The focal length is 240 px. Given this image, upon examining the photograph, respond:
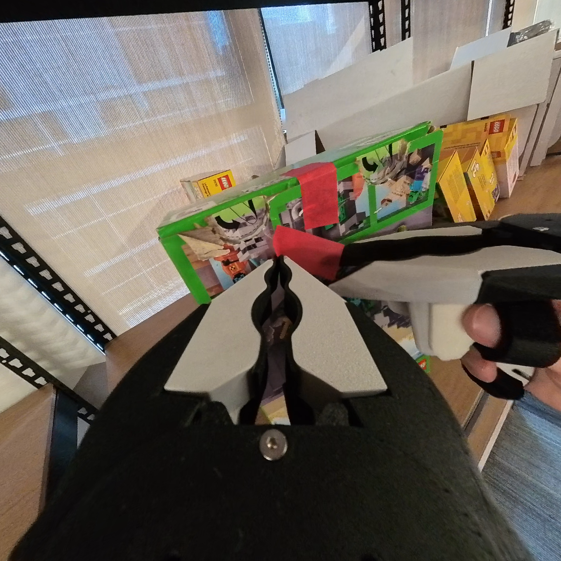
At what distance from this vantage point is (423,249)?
0.151m

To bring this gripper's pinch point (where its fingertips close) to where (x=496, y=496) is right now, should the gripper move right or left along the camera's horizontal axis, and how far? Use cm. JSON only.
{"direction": "right", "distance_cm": 88.9}

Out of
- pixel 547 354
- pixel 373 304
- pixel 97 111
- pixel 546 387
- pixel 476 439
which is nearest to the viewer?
pixel 547 354

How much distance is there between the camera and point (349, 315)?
0.090m

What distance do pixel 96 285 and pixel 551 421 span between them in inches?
74.46

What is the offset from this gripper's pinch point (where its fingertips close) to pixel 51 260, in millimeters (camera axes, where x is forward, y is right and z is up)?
(311, -451, 25)

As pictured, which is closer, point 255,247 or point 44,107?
point 255,247

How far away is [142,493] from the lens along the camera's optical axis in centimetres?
4.4

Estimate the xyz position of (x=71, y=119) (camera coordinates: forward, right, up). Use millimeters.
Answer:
(431, -382, 295)

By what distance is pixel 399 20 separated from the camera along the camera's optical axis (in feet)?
2.819

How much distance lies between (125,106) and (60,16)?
13.1 centimetres

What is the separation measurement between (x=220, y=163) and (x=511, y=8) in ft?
6.904

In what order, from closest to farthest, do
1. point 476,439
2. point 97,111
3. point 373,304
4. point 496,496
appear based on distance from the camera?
point 373,304, point 97,111, point 476,439, point 496,496

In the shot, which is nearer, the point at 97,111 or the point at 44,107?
the point at 44,107

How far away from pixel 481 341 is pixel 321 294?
9.1cm

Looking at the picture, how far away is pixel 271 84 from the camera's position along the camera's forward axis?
2.144 ft

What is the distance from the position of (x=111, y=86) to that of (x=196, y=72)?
0.189m

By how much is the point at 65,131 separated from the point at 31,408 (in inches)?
20.68

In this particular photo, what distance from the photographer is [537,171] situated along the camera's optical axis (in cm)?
62.4

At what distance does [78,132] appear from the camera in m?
0.441

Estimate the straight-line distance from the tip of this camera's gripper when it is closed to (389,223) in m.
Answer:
0.090

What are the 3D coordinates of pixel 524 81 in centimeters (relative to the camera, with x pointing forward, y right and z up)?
(37.7, 39.1, 31.9)

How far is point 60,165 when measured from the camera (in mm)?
437

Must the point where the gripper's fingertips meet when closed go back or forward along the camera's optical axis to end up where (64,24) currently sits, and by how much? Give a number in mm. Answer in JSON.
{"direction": "forward", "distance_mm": 243}

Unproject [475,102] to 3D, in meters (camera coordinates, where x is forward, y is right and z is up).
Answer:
(0.416, 0.344, 0.315)

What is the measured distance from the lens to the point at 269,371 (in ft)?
0.634

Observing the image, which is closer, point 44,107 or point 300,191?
point 300,191
